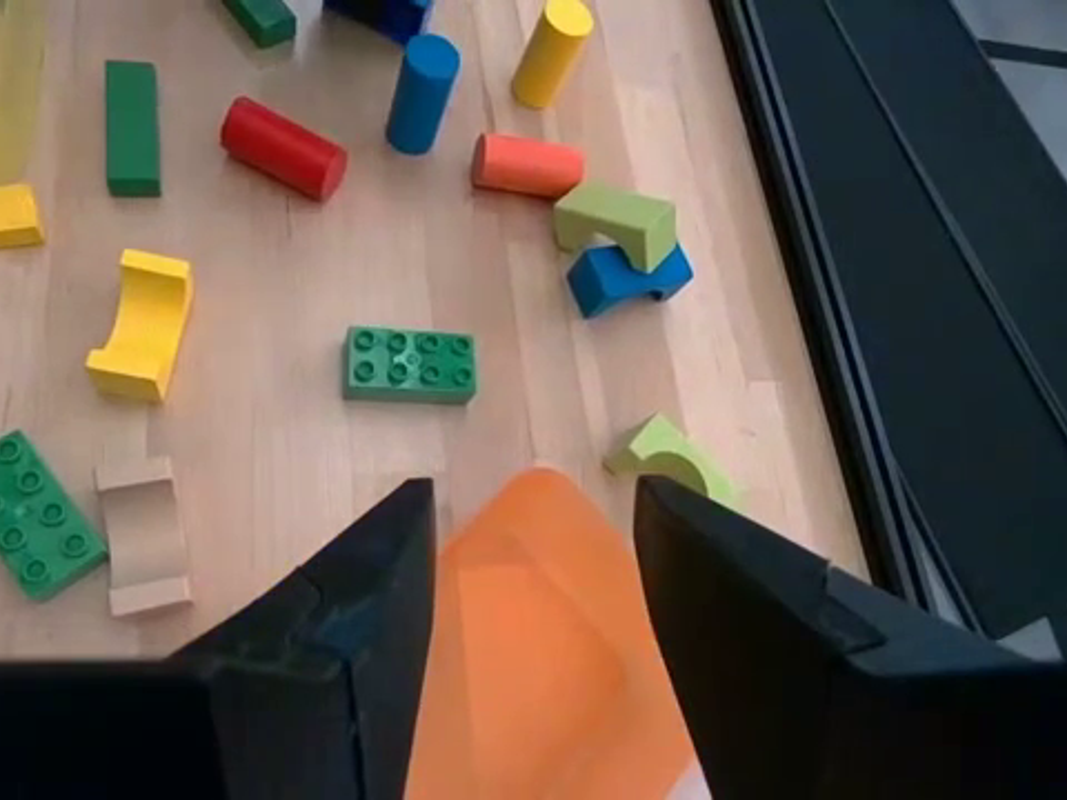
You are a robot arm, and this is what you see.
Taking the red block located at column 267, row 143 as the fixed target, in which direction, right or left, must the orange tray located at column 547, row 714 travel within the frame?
left
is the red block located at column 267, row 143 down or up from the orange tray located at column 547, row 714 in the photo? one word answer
up
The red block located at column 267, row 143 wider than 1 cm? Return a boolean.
true
